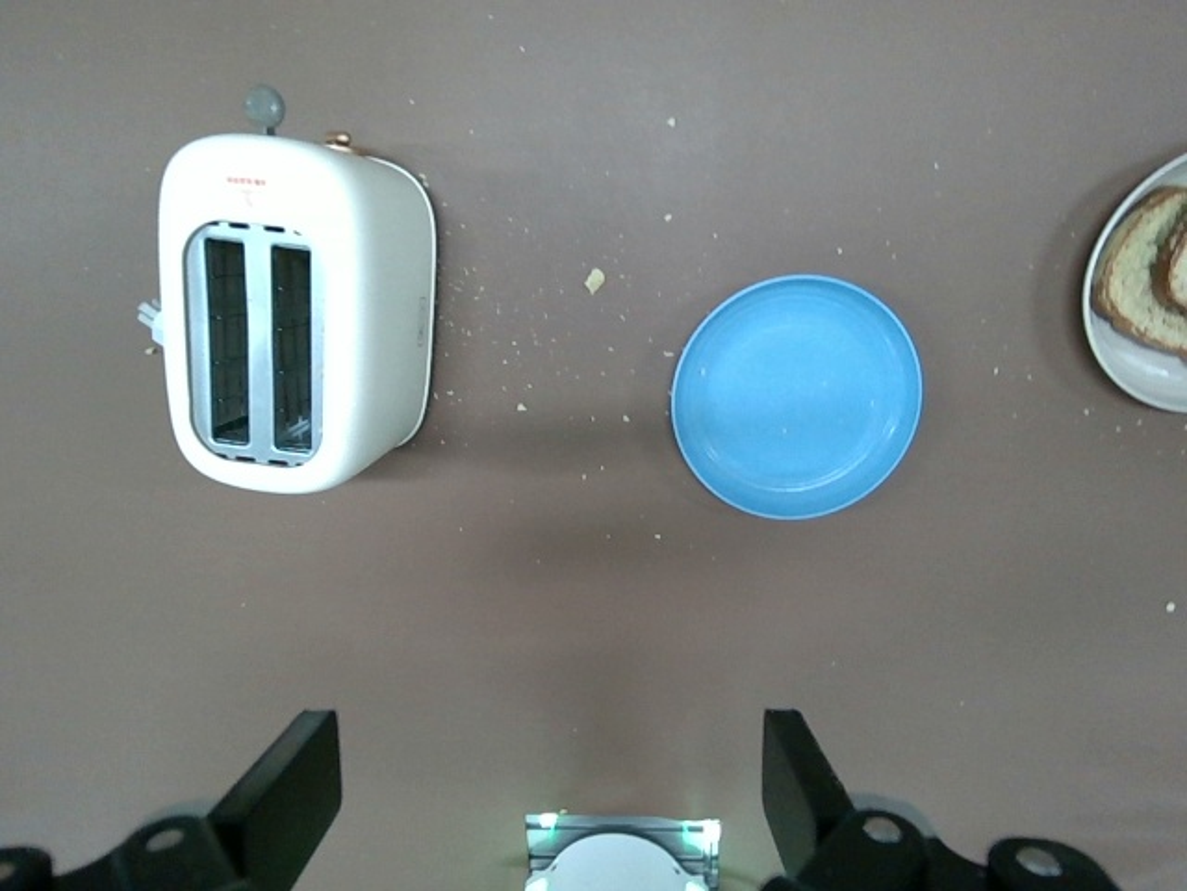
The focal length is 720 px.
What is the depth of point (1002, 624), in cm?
64.6
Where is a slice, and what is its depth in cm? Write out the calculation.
Position in the image: (1123, 288)
Edges: (1139, 203), (1139, 340)
Size in the image = 340 - 203 = 137 px
Real size ≈ 10.3 cm
Distance = focal length × real size / size in the image = 720 × 10.3 / 137 = 54.1 cm
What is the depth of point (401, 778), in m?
0.73
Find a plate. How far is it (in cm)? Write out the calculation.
Position in the image: (798, 390)
Edges: (672, 397), (920, 397)
Size in the image = 920 - 672 = 248 px
Real size ≈ 19.9 cm
Distance = focal length × real size / size in the image = 720 × 19.9 / 248 = 57.8 cm
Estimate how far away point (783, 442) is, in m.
0.61
